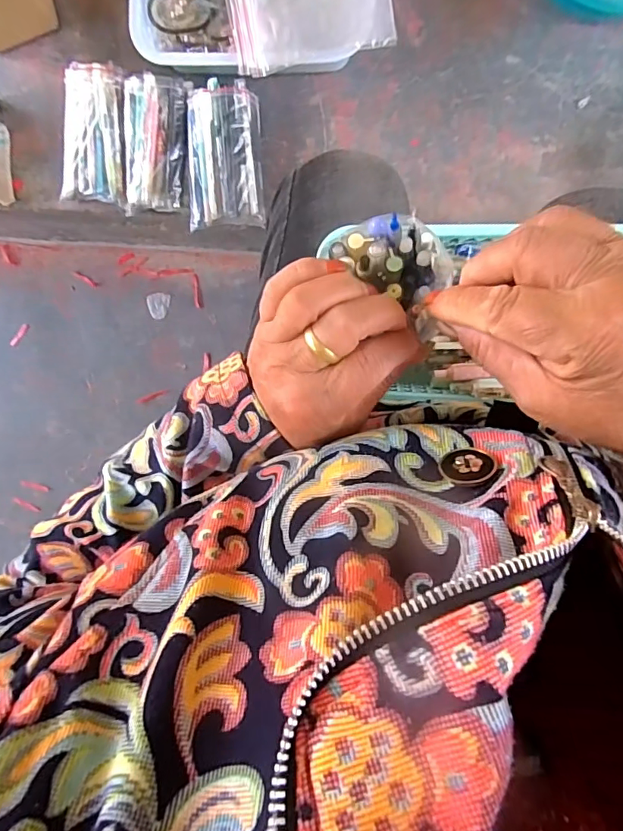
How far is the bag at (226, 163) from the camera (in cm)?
60.8
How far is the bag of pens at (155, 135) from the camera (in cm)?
61.6
